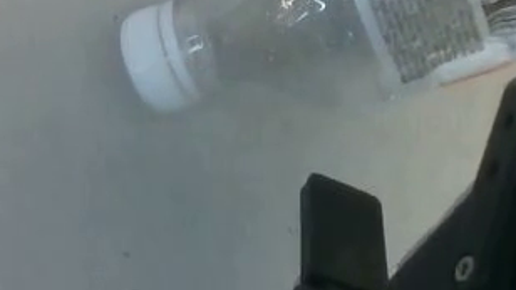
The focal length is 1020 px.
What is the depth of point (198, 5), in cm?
30.2
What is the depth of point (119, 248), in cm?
39.5
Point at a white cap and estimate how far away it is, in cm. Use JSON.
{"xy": [154, 57], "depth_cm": 29.6}
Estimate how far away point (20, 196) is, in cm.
37.9
